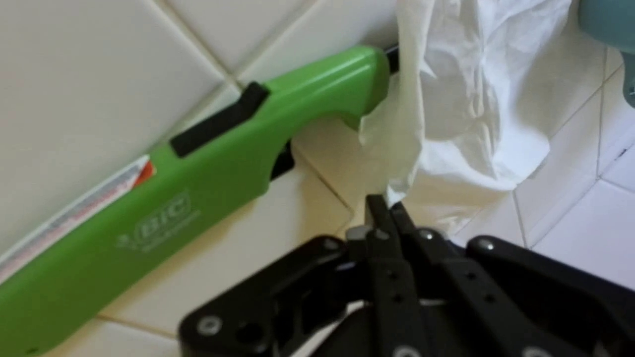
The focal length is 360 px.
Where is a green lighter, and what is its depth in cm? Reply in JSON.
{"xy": [208, 163], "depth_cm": 12.4}
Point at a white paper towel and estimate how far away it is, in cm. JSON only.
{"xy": [476, 99], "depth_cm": 16.3}
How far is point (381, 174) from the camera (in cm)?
16.5
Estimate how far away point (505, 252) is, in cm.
11.6
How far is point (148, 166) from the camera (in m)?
0.122
